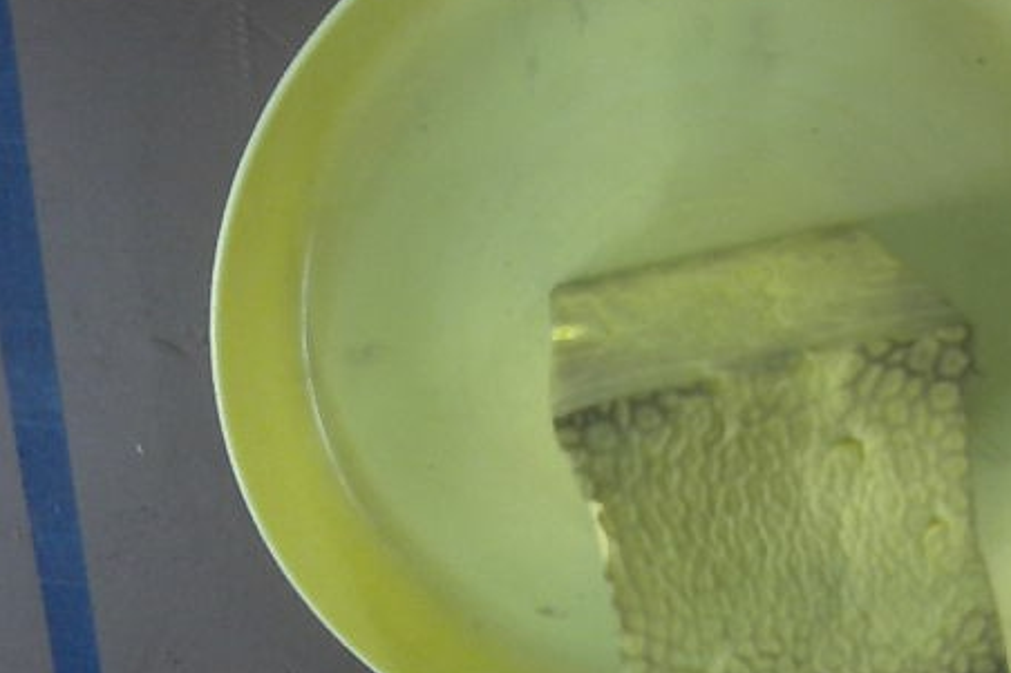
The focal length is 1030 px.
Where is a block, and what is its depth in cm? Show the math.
Position in the image: (783, 519)
Endpoints: (595, 519), (966, 448)
Size in the image = sqrt((966 - 595)^2 + (519 - 448)^2) = 378 px
Real size ≈ 5.5 cm
Depth = focal length * real size / size in the image = 1030 * 5.5 / 378 = 15.0 cm
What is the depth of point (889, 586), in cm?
15.7
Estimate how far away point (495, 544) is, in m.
0.22
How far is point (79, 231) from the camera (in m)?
0.19
